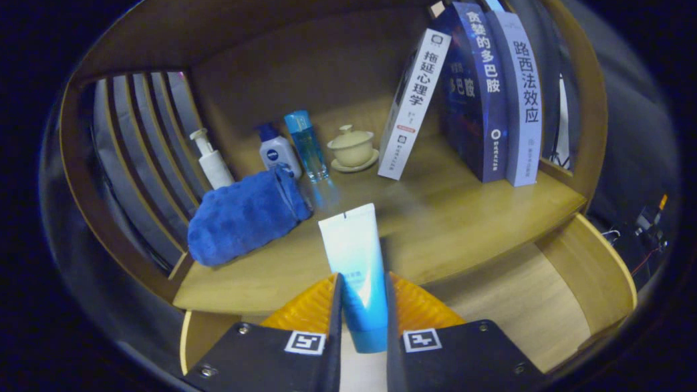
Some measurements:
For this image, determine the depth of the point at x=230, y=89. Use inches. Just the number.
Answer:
13.4
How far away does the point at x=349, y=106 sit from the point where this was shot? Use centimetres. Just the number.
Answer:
39.1
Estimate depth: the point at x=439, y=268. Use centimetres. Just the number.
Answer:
16.2
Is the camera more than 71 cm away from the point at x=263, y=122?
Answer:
no
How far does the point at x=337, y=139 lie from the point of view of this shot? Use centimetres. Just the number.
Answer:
35.8
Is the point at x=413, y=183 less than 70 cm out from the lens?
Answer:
yes
